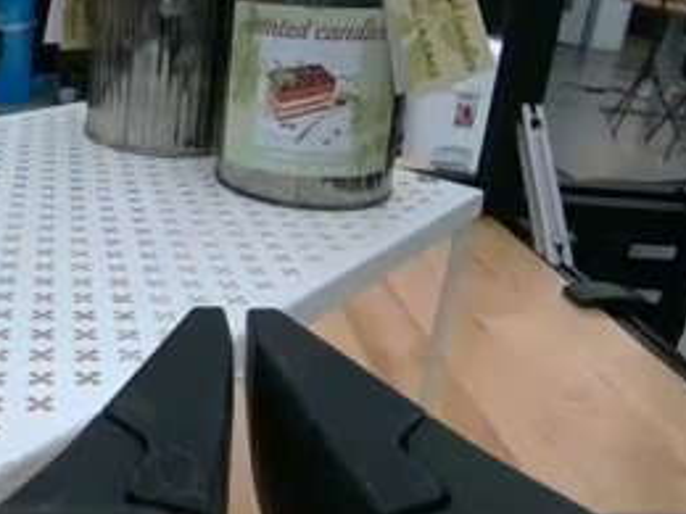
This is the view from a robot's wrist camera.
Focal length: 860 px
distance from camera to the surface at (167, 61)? 14.5 in
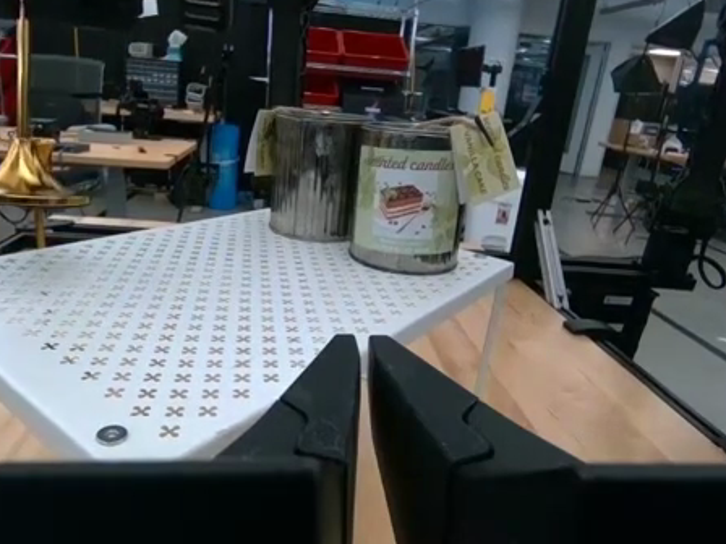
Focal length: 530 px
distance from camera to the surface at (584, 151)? 152.8 in
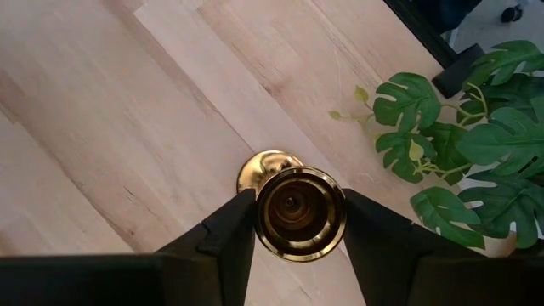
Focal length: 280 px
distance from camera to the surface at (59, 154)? 9.6 in
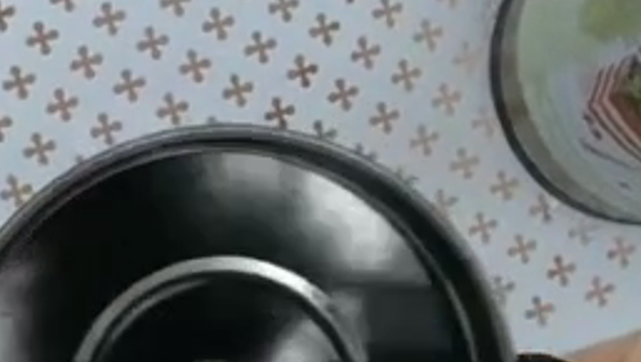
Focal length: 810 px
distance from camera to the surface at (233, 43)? 7.6 in
